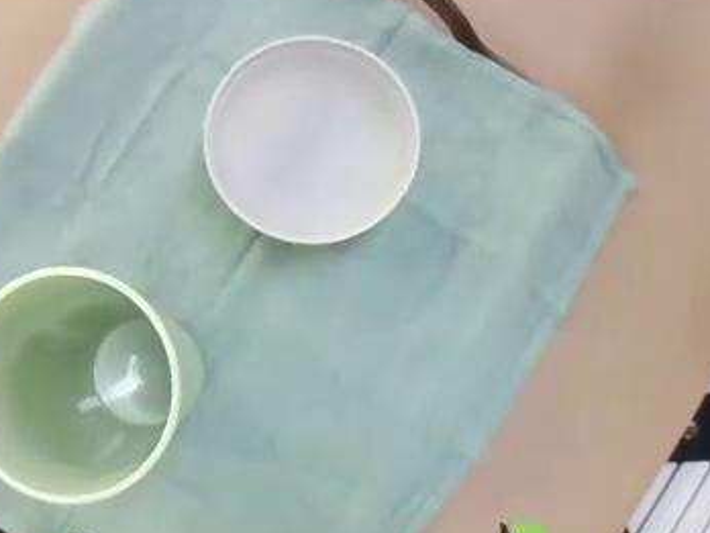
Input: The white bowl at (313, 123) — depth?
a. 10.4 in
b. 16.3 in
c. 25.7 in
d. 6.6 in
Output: b
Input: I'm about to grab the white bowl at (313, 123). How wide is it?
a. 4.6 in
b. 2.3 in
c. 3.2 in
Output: a
